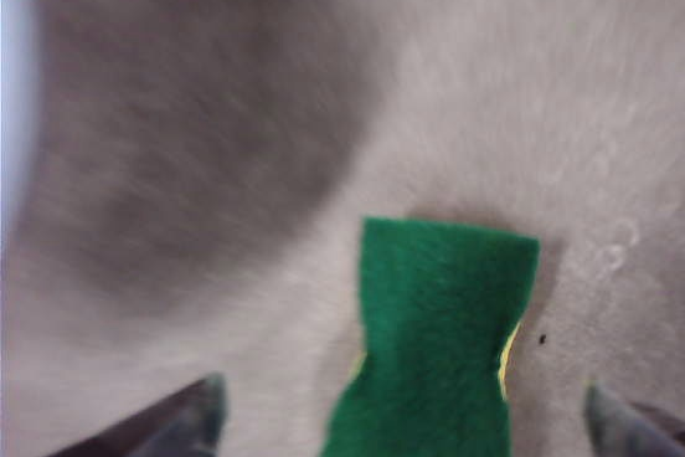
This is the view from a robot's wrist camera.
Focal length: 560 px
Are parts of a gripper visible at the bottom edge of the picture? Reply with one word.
Yes
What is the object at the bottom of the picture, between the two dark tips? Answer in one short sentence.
It looks like a sponge with a scouring pad on top.
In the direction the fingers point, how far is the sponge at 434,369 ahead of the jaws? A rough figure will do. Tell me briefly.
Something like 2 inches.
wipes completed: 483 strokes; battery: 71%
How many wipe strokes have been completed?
483 strokes
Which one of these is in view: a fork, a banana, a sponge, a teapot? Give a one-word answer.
Sponge
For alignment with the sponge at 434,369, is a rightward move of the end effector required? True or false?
True
